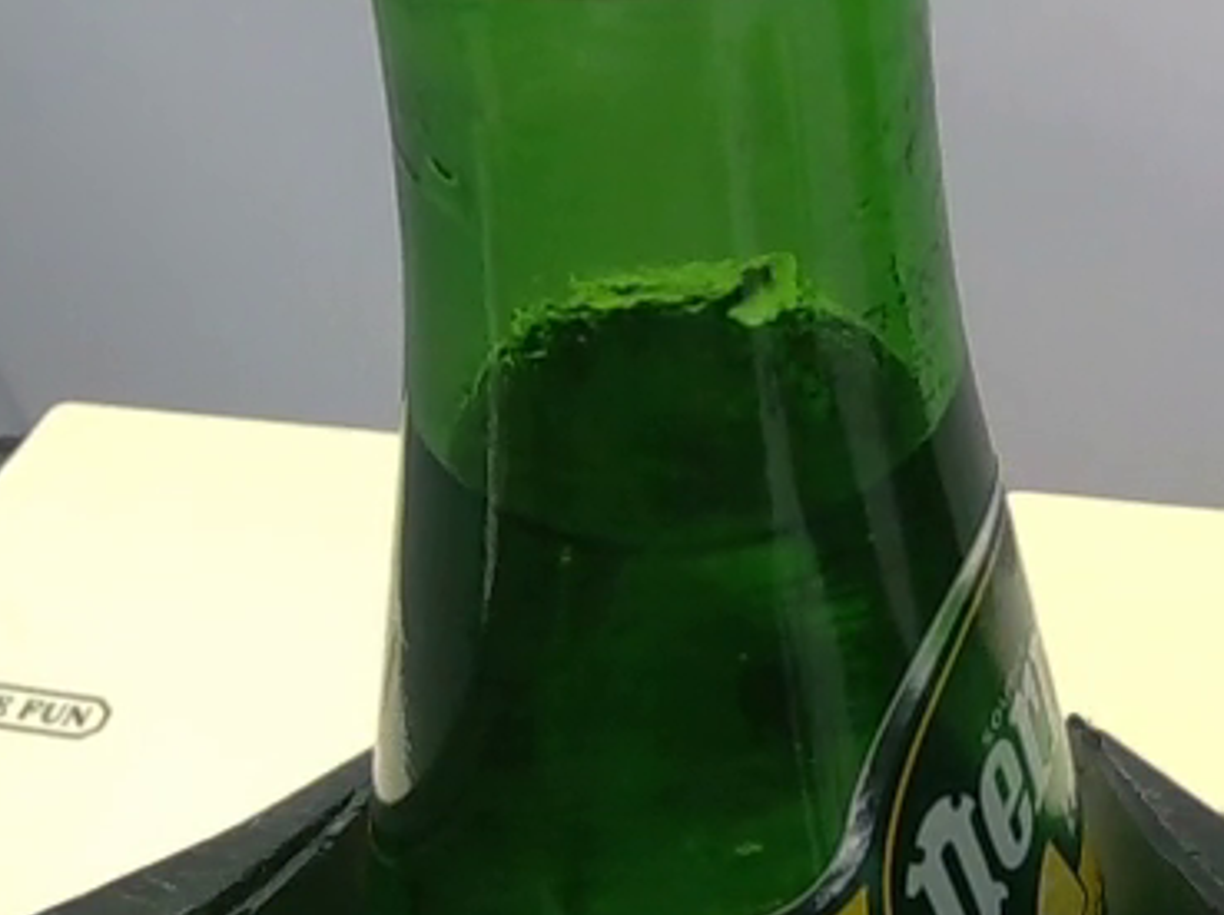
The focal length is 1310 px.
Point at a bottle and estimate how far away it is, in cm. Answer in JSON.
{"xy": [734, 883], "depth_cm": 7.6}
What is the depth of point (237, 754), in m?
0.25
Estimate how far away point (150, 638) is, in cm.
26.6
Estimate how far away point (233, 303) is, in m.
0.63
